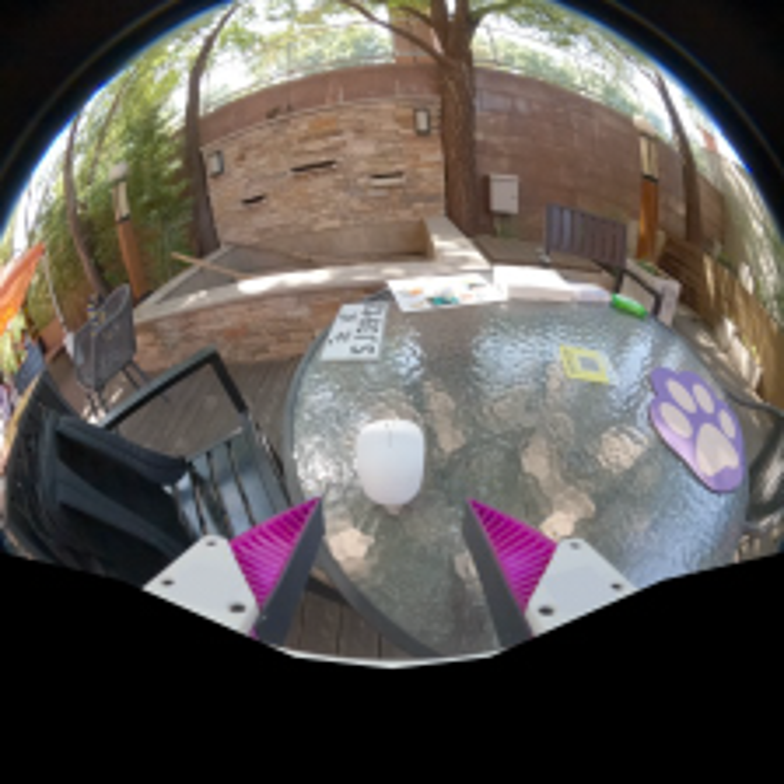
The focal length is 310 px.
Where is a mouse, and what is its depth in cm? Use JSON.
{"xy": [390, 453], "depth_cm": 25.9}
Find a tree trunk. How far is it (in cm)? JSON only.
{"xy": [204, 239], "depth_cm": 272.3}
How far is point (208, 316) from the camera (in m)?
1.532
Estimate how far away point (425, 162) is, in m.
2.383
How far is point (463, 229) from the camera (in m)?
2.763
